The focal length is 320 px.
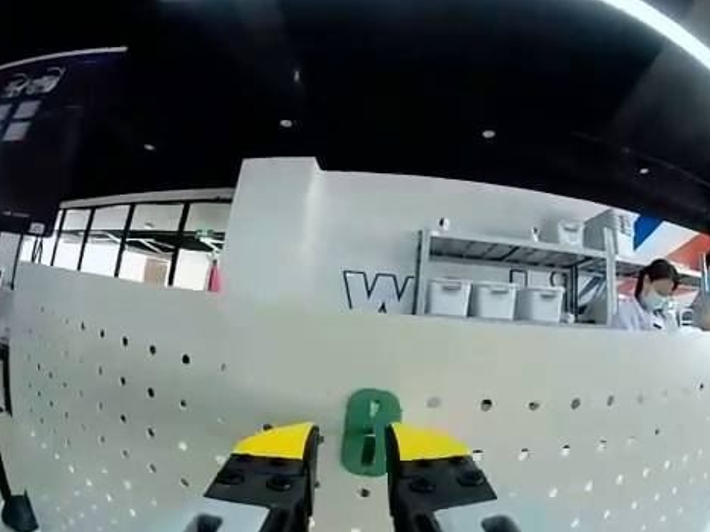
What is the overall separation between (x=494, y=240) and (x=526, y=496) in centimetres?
223.2

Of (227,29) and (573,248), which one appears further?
(573,248)

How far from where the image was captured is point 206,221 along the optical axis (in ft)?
11.593

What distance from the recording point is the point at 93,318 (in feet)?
0.532

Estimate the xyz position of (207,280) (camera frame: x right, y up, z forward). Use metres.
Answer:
(-1.185, -0.111, 2.406)

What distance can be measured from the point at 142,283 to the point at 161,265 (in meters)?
4.025

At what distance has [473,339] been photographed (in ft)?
0.445

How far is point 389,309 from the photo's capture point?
102.34 inches

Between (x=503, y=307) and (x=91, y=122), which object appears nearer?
(x=503, y=307)

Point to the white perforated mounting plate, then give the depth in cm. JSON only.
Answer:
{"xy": [570, 433], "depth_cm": 12.0}

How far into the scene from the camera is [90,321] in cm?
16.2

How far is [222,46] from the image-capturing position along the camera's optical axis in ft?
5.799

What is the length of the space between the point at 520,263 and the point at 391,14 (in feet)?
7.213

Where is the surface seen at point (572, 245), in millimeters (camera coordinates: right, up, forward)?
(1690, 171, 2093)

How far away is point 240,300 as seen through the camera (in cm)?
15.1

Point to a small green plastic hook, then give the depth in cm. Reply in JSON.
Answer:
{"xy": [370, 430], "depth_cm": 13.1}

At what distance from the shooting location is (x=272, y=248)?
258.1cm

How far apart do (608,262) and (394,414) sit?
2.594 meters

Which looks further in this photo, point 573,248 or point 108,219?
point 108,219
